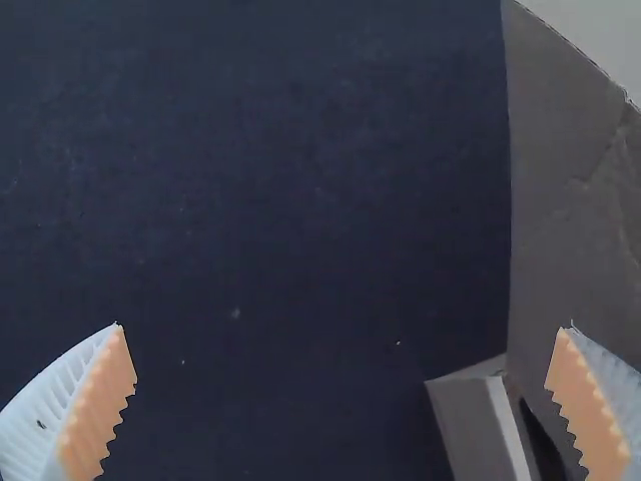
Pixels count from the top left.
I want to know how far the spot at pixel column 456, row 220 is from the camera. 11.6 inches
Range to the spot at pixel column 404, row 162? 11.8 inches
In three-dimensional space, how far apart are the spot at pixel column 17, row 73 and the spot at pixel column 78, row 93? 2.4 inches
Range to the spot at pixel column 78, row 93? 11.4 inches
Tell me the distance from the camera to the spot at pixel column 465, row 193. 11.8 inches
